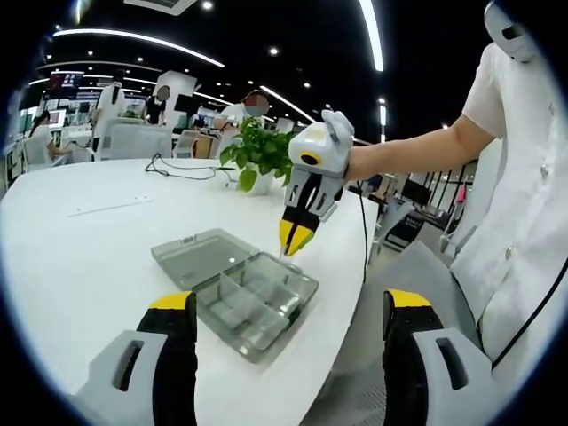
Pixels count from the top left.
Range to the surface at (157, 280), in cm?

Approx. 22.5 cm.

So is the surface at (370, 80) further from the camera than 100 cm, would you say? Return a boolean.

True

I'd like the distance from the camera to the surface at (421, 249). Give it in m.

Approx. 0.293 m.

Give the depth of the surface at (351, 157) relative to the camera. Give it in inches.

Approx. 10.7 in.

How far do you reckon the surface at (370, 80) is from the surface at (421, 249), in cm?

Approx. 401.8 cm.

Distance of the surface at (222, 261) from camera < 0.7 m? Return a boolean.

True

